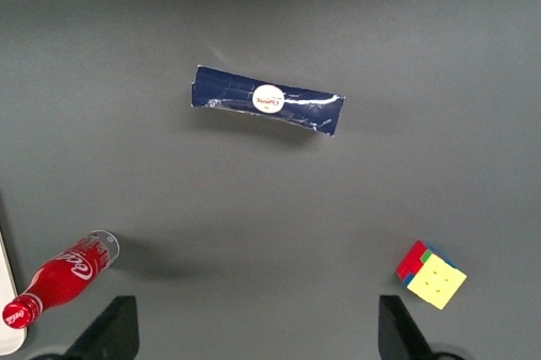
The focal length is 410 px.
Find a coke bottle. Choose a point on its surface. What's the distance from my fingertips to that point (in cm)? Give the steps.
Where the fingertips would meet: pixel (254, 303), depth ≈ 15.5 cm
Coke bottle: pixel (67, 274), depth ≈ 45.9 cm
Ahead = object depth - fingertip depth = 45.9 - 15.5 = 30.4 cm
Right of the fingertips ≈ -22.9 cm
Down from the fingertips ≈ 7.3 cm
Total distance = √(ahead² + right² + down²) = √(30.4² + (-22.9)² + 7.3²) = 38.8 cm
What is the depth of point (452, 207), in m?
0.57
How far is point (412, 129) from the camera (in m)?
0.55
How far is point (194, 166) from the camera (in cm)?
55.8
